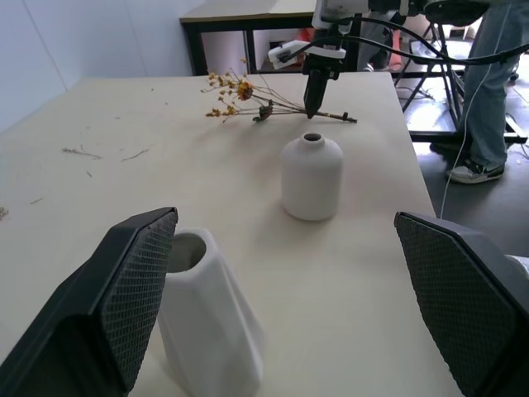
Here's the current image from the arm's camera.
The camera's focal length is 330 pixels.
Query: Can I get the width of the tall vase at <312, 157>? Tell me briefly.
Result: Maybe 6.3 centimeters.
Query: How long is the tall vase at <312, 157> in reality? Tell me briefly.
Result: Approximately 9.6 centimeters.
